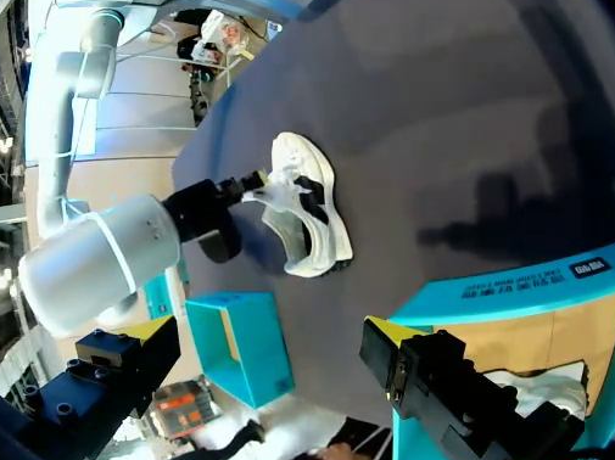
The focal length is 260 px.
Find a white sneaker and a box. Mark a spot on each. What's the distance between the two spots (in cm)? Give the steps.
White sneaker: pixel (301, 214), depth ~ 41.9 cm
Box: pixel (236, 327), depth ~ 57.8 cm
Offset in the image plane ~ 29.5 cm
Depth offset = 57.8 - 41.9 = 15.9 cm
Total distance = sqrt(offset in the image plane**2 + depth offset**2) = sqrt(29.5**2 + 15.9**2) = 33.5 cm
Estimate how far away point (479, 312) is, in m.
0.176
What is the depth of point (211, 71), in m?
2.347
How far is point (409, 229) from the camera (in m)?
0.363
